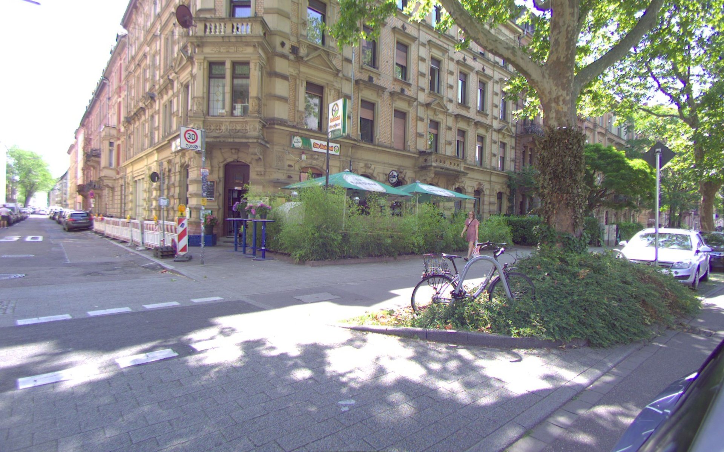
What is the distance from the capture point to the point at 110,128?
3410 cm

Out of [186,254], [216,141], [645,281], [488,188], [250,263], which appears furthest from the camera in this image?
[488,188]

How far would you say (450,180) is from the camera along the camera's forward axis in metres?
23.8

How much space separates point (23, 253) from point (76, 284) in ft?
25.4

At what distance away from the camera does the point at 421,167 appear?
21.7 meters

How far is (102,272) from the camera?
30.7ft

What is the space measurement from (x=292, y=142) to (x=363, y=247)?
21.8 feet

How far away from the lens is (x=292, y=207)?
12.4 m

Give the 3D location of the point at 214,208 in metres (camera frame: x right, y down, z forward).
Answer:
(-6.14, -0.57, 16.07)

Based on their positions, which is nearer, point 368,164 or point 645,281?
point 645,281

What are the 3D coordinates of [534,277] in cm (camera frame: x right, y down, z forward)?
(286, 86, 604)

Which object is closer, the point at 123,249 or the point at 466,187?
the point at 123,249

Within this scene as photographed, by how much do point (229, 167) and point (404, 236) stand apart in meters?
8.66

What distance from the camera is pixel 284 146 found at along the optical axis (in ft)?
53.4

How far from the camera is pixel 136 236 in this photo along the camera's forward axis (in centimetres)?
1529

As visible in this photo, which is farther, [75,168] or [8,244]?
[75,168]

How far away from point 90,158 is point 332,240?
149ft

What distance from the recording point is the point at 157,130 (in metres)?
22.4

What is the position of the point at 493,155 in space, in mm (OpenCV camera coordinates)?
(10046, -4702, 27584)

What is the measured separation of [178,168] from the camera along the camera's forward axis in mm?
18570

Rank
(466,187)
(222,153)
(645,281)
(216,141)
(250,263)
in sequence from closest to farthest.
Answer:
1. (645,281)
2. (250,263)
3. (216,141)
4. (222,153)
5. (466,187)

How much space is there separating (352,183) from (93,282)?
322 inches

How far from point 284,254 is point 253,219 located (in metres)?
1.41
